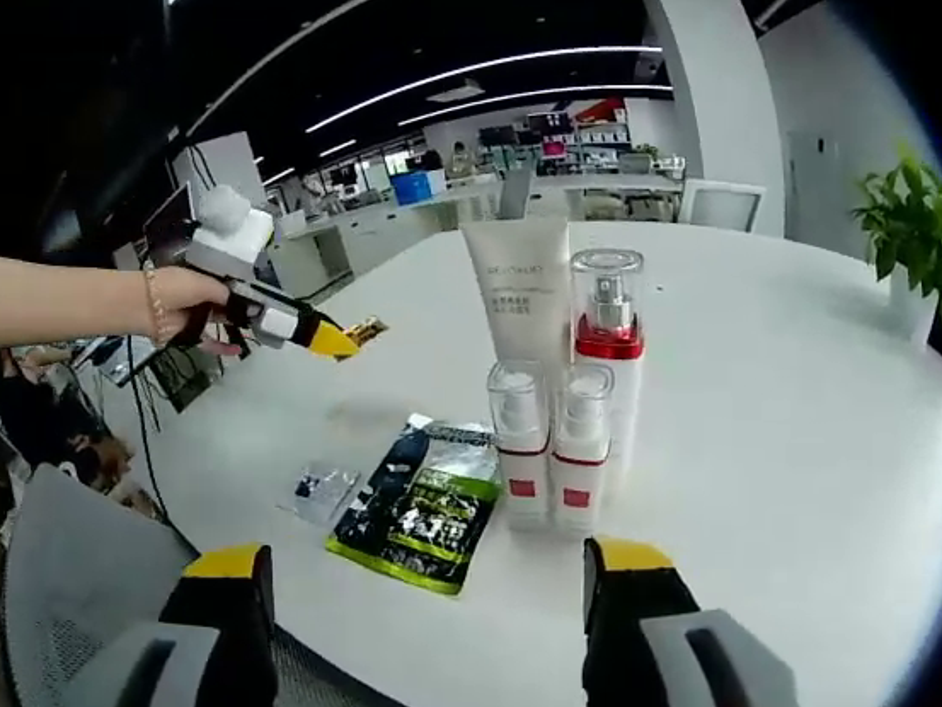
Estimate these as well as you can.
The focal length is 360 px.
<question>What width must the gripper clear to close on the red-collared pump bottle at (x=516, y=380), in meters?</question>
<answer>0.027 m.</answer>
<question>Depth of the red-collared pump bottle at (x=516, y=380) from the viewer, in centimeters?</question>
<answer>16.8 cm.</answer>
